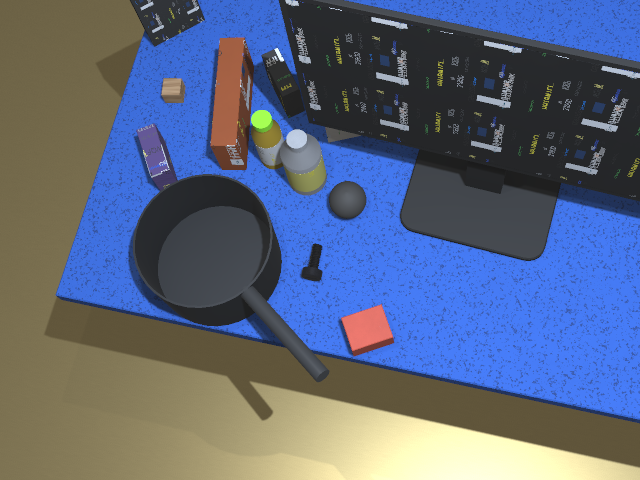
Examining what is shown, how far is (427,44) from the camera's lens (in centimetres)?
102.2

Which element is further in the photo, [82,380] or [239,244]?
[82,380]

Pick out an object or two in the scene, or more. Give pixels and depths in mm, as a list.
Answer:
- box (232, 104): 1377 mm
- monitor (471, 116): 1149 mm

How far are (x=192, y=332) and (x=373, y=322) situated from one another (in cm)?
108.3

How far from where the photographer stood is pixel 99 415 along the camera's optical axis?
2249 mm

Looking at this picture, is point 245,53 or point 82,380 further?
point 82,380

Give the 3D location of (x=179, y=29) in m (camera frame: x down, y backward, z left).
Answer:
(-0.352, -1.525, 0.235)

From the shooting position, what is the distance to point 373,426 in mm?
2174

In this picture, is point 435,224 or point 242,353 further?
point 242,353

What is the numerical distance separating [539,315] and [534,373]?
3.35 inches

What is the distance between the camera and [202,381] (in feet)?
7.388

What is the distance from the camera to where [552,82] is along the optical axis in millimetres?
1016

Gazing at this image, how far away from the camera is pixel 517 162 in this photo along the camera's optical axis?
4.039 feet

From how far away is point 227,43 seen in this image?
4.639 ft

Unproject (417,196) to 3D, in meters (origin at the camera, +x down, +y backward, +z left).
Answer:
(-0.066, -1.384, -0.148)

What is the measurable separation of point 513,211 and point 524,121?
26.5cm

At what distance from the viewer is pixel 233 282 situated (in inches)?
54.10

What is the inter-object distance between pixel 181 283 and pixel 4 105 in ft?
4.736
